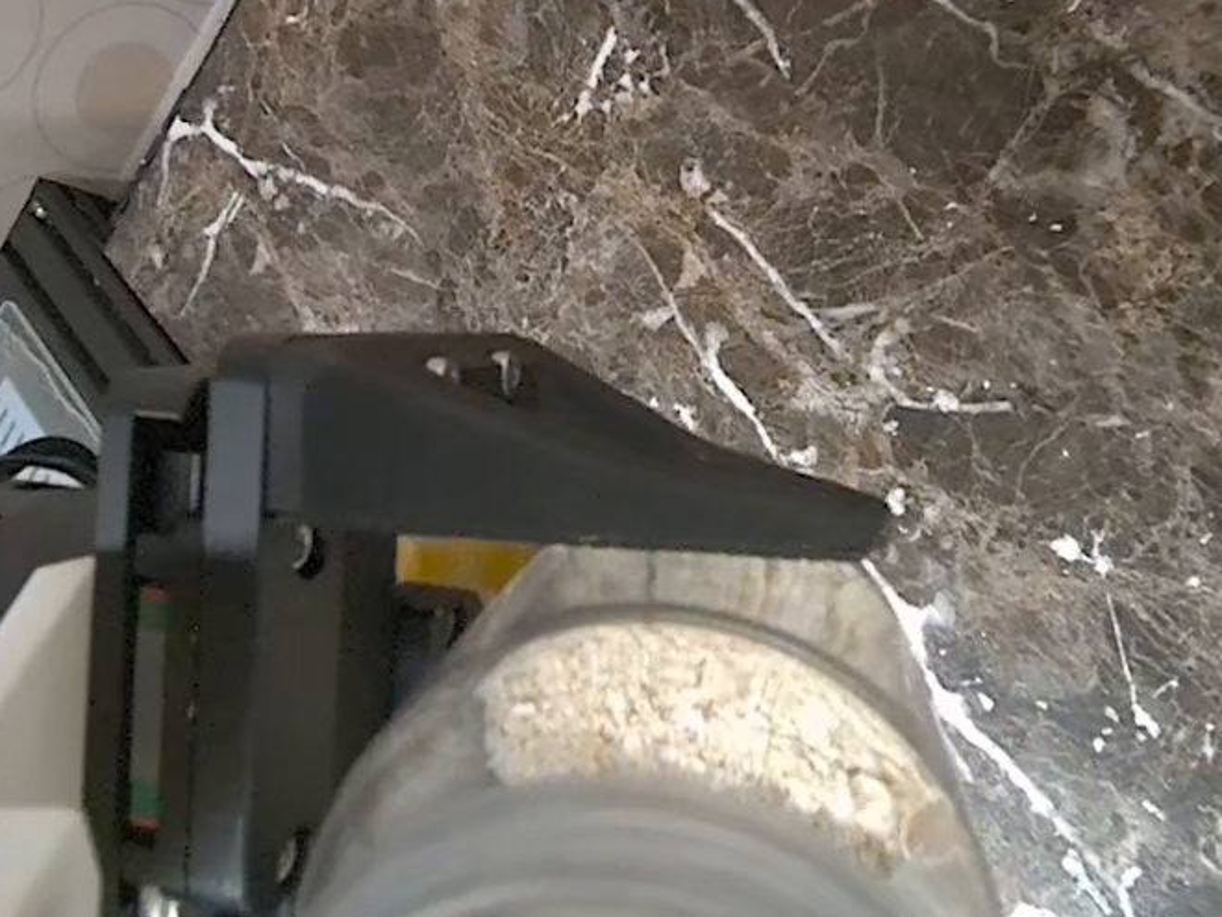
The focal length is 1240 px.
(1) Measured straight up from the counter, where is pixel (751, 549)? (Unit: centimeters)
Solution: around 28.6 cm
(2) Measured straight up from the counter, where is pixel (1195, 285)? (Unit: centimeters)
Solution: around 0.0 cm
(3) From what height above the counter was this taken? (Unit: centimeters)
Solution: around 44.4 cm
